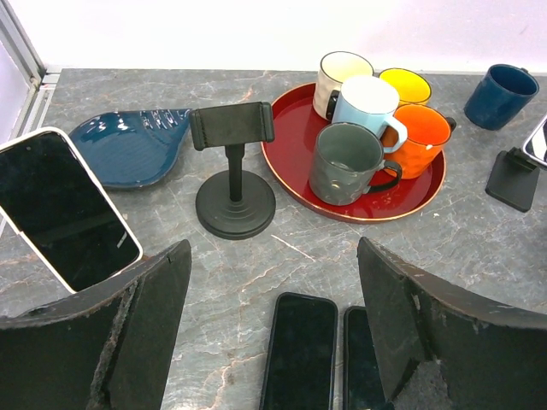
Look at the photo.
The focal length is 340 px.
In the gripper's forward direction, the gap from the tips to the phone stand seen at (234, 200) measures 8.6 inches.
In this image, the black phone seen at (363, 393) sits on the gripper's right.
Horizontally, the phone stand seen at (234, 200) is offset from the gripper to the left.
